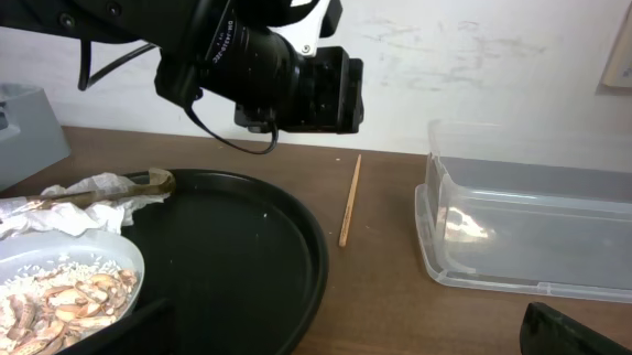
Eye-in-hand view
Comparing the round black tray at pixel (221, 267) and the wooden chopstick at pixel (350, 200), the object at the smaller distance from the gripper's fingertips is the round black tray.
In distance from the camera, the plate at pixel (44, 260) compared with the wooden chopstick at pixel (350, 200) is closer.
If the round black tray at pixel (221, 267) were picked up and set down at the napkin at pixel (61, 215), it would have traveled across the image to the left.
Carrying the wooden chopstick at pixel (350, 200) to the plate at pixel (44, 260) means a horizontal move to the left in the frame.
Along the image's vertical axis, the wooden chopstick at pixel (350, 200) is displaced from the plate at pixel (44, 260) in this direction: up.
